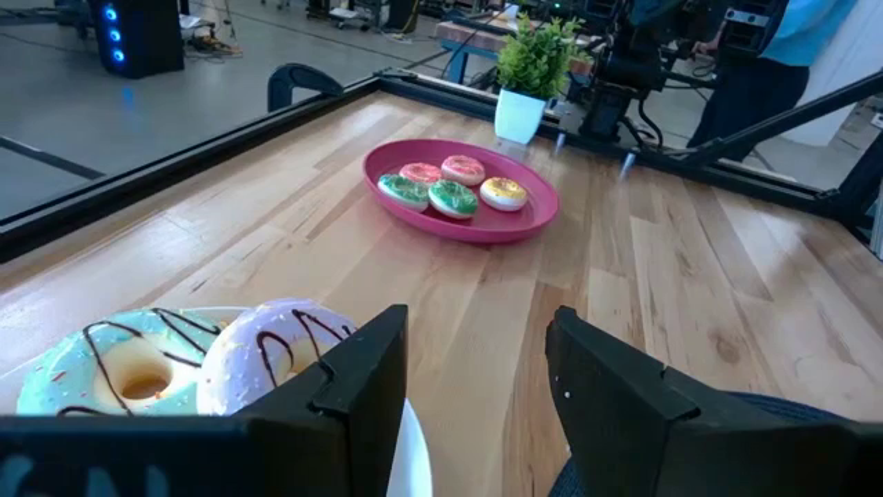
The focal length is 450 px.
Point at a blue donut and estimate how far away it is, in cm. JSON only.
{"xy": [120, 370], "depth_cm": 16.0}
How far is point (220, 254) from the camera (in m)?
0.321
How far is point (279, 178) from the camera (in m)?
0.435
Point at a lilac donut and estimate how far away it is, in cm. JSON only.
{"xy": [280, 336], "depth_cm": 14.5}
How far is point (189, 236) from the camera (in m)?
0.333
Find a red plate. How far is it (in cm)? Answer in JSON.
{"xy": [489, 234], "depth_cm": 38.5}
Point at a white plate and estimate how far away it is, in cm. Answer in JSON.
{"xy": [411, 474], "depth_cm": 19.5}
